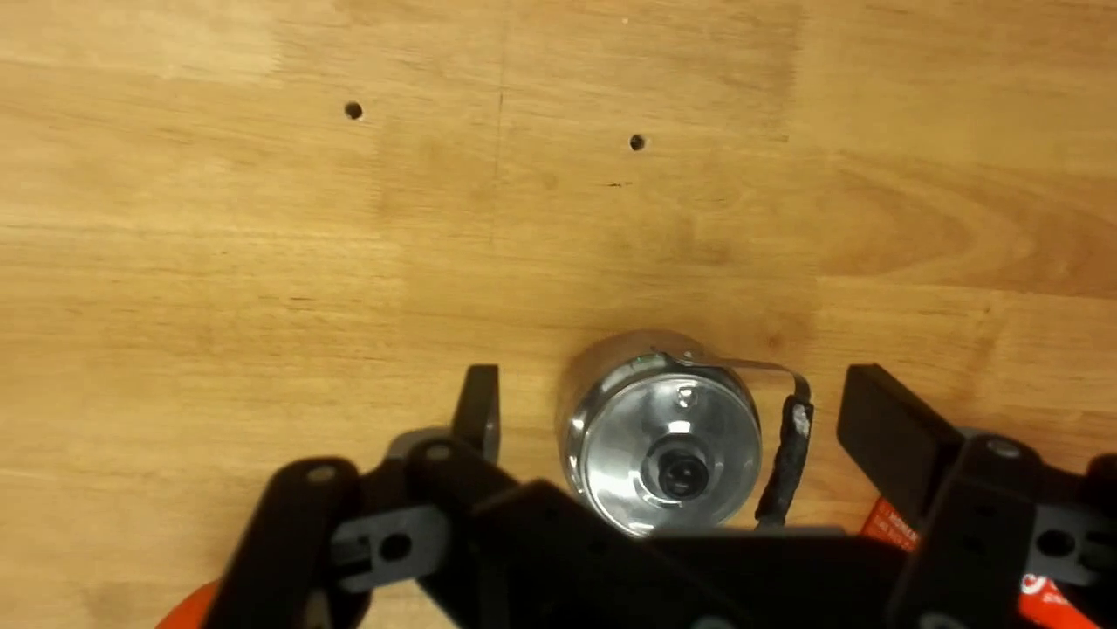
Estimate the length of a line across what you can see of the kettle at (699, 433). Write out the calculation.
True size: about 13.5 cm
Edges: (557, 433), (809, 433)
Size in the image = 809 - 557 = 252 px
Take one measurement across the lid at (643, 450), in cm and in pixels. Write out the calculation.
True size: about 9.5 cm
Edges: (580, 457), (759, 439)
Size in the image = sqrt((759 - 580)^2 + (457 - 439)^2) = 180 px
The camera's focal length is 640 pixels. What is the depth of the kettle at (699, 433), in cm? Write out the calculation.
Depth = focal length * true size / size in the image = 640 * 13.5 / 252 = 34.3 cm
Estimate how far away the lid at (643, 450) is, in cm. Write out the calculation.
Depth = focal length * true size / size in the image = 640 * 9.5 / 180 = 33.8 cm
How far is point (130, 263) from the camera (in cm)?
36.3
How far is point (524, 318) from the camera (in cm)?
38.8
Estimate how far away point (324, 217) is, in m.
0.364
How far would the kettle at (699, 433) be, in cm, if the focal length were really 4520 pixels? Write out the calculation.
Depth = focal length * true size / size in the image = 4520 * 13.5 / 252 = 242.1 cm
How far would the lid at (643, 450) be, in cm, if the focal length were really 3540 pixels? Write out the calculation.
Depth = focal length * true size / size in the image = 3540 * 9.5 / 180 = 186.8 cm
